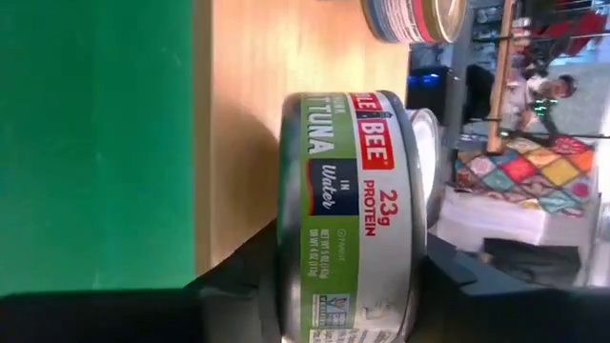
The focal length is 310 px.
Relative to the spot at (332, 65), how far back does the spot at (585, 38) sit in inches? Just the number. 114.7
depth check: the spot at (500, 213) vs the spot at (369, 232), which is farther spot at (500, 213)
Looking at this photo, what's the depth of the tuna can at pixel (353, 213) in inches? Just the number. 2.8
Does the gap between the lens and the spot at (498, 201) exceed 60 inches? Yep
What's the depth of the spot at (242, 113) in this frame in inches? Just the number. 5.1
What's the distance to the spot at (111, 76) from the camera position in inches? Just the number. 8.6
